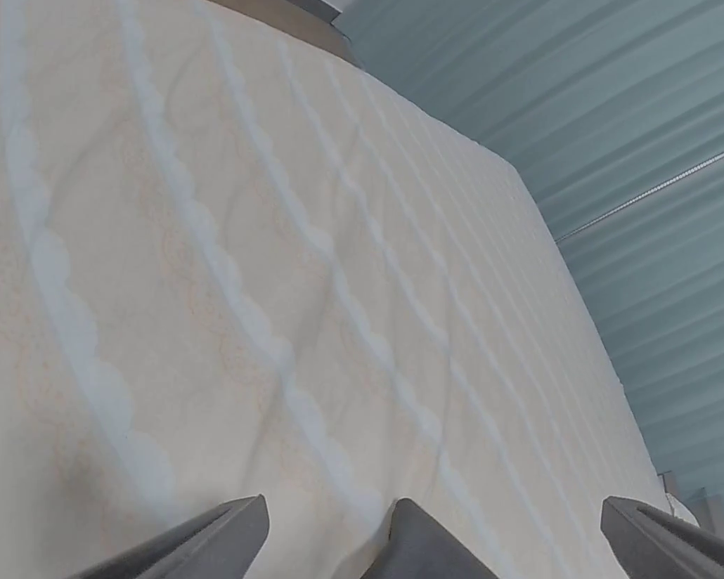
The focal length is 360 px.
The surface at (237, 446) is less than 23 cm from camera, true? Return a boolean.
true
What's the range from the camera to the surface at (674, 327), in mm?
1166
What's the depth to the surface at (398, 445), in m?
0.20
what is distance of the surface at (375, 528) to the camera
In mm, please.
163
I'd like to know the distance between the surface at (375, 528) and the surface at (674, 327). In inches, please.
64
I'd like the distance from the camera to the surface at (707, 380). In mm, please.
1095
